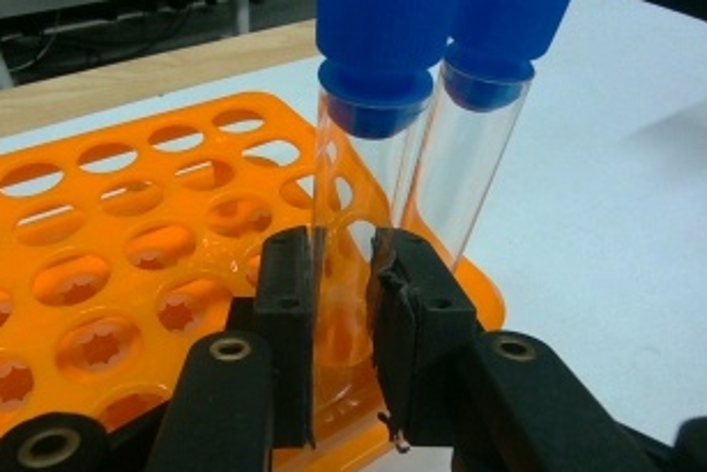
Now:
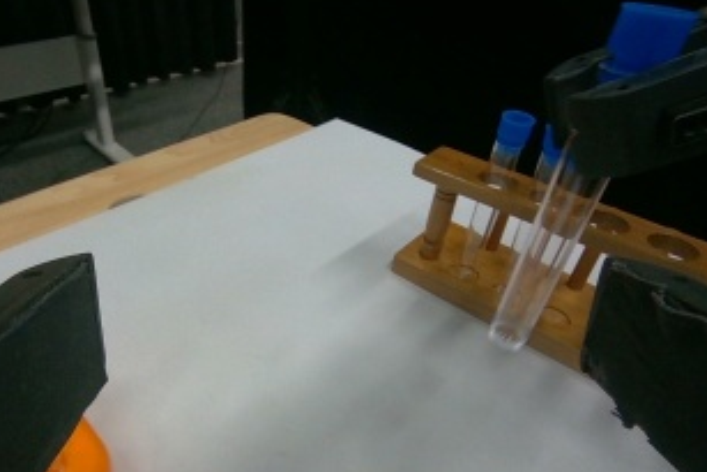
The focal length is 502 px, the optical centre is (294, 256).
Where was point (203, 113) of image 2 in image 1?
hidden
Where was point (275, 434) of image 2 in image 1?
[632, 320]
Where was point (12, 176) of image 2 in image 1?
hidden
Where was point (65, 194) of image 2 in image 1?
[272, 40]
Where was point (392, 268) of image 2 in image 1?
out of view
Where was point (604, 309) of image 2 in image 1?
on the gripper
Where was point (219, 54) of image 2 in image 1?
out of view
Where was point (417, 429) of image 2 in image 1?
out of view
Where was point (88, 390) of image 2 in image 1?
on the gripper
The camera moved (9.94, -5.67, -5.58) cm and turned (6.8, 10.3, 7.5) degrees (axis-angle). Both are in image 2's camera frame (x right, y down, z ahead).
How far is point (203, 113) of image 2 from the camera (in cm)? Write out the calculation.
Same point in image 1: hidden, so can't triangulate
Depth: about 208.1 cm
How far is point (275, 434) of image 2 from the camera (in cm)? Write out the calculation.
Same point in image 1: (632, 320)
Lens distortion: small
Without the rotation = (632, 320) rotated by (-6.8, -10.3, -7.5) degrees = (527, 337)
Disparity in x = 527 - 275 = 252 px
Pixels from centre = 527 - 294 = 233 px
Depth = (focal length * move right - pixels from centre * move ahead) / disparity = (502 * 9.94 - 233 * (-5.58)) / 252 = (4989.88 - (-1300.14)) / 252 = 6290.02 / 252 = 25.0 cm
